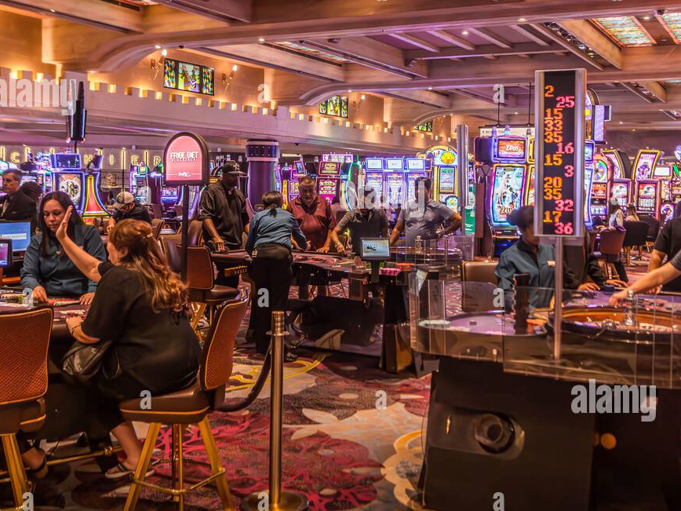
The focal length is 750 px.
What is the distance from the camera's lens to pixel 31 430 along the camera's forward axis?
3258mm

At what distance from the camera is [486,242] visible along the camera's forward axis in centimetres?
1128

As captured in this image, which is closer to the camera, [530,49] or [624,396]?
[624,396]

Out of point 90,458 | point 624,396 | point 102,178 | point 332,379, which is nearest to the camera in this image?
point 624,396

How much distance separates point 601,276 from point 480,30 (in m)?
6.22

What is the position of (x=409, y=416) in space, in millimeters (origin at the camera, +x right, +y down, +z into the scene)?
(446, 1038, 4891)

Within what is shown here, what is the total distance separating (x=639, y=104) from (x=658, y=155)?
6.12 feet

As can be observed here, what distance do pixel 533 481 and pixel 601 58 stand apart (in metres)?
9.77

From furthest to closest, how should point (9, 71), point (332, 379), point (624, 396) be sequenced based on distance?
point (9, 71)
point (332, 379)
point (624, 396)

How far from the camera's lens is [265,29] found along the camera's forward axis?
9.31 metres

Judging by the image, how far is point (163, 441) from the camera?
4409 mm

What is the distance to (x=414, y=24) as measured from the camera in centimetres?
866

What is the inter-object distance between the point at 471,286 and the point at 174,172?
9.02 feet

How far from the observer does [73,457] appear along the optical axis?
12.3ft

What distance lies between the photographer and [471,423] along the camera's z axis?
3367 millimetres

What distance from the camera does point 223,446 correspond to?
4.34m

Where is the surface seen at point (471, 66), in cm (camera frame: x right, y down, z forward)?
(239, -344, 1352)

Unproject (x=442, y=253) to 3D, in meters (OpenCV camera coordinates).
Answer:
(0.97, -0.02, 7.12)

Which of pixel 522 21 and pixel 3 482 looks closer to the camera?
pixel 3 482

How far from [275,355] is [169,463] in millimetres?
1021

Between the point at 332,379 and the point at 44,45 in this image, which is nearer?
the point at 332,379

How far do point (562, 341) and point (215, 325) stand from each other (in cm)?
151

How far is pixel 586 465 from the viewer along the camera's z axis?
312cm
